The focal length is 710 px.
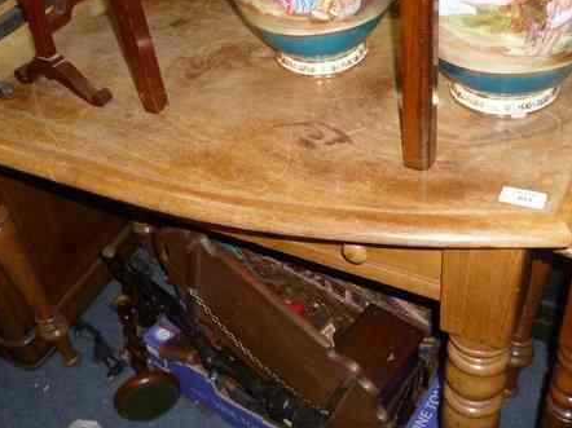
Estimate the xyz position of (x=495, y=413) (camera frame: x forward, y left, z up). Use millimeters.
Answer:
(892, -262, -250)

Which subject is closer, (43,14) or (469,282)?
(469,282)

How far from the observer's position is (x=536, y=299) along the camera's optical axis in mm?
1230

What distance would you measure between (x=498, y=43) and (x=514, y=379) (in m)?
0.92

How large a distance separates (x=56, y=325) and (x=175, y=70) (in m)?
0.77

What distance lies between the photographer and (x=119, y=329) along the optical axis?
168 cm

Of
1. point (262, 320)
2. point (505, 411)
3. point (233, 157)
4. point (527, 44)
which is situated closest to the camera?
point (527, 44)

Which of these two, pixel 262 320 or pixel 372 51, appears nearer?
pixel 372 51

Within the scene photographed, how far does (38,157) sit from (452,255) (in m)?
0.50

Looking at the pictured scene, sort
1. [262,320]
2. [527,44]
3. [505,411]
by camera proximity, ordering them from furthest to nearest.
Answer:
[505,411] → [262,320] → [527,44]

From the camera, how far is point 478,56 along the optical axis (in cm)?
71

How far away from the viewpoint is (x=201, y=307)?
1234 mm

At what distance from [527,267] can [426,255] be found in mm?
106

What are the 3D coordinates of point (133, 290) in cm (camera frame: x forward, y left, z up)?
(142, 31, -15)

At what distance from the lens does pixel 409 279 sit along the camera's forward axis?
2.70ft

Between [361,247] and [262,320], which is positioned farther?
[262,320]

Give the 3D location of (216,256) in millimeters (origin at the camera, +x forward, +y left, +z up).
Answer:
(1152, 114, -70)

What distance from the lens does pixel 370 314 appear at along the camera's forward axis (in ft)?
4.19

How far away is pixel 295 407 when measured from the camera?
117 centimetres

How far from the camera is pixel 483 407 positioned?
882mm

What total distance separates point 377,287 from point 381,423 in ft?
1.04

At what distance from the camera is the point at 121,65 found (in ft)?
3.24

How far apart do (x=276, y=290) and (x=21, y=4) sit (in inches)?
27.2
